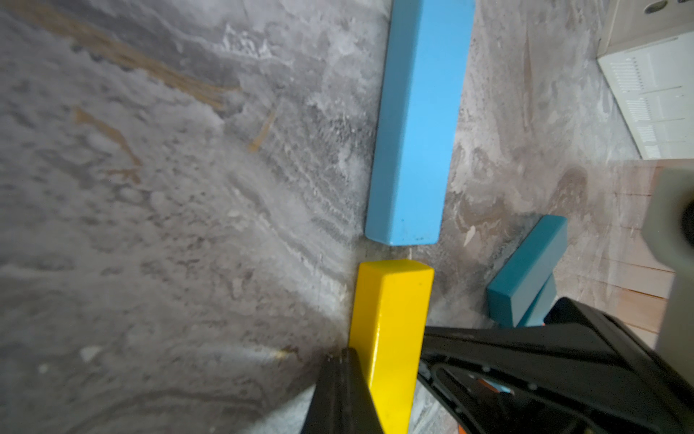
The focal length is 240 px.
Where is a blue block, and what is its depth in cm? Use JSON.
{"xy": [430, 24], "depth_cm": 7.6}
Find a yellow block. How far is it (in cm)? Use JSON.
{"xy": [394, 284], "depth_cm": 8.6}
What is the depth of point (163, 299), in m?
0.063
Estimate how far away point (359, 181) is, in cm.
9.0
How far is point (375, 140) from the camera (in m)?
0.091
